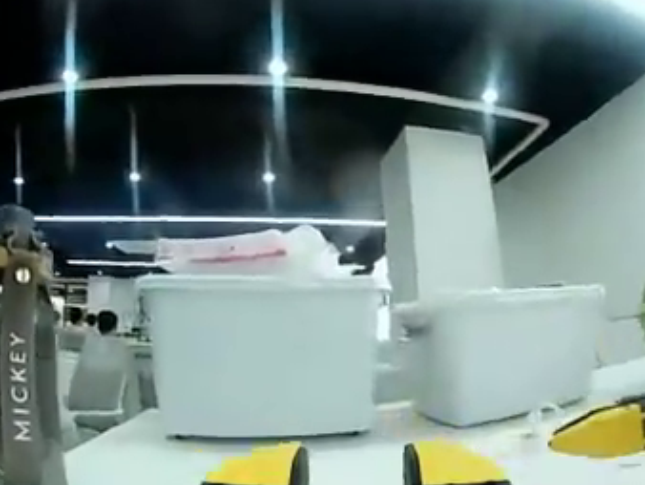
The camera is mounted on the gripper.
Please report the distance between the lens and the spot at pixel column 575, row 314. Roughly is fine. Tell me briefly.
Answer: Maybe 2 ft.
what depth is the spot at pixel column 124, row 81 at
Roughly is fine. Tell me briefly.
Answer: 9 ft from the camera.
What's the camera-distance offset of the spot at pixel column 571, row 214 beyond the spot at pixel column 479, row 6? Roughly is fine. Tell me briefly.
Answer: Around 3 ft deeper.
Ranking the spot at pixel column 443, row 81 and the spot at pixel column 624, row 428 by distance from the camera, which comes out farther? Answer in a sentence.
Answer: It's the spot at pixel column 443, row 81.
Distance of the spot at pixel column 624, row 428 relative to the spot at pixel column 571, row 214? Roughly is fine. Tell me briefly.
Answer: approx 12 ft
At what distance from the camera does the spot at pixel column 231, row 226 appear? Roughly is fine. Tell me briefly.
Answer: Somewhere near 17 ft.
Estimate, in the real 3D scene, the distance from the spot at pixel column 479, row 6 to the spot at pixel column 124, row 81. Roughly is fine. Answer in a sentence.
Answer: It's about 9 ft.
